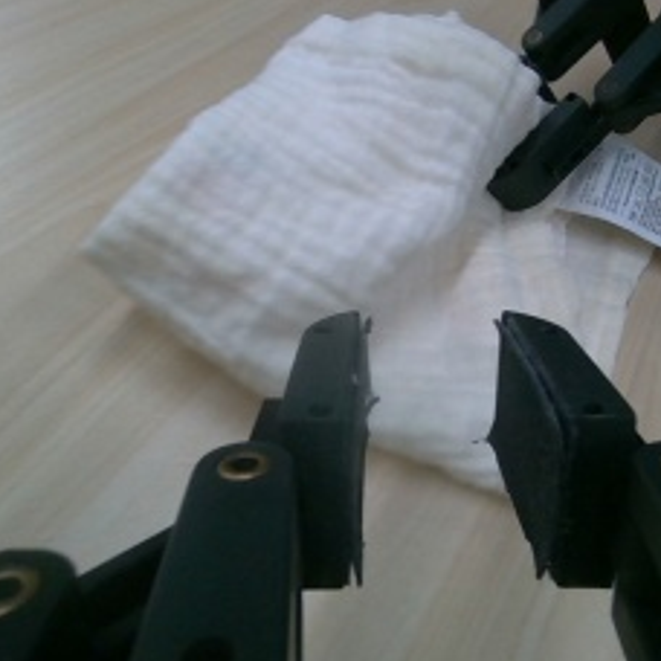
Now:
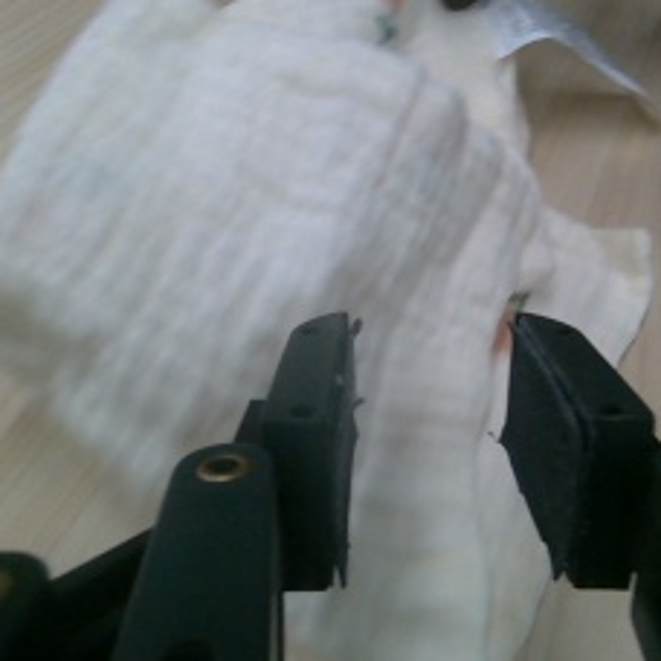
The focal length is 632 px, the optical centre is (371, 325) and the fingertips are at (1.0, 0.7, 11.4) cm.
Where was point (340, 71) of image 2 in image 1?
[456, 56]
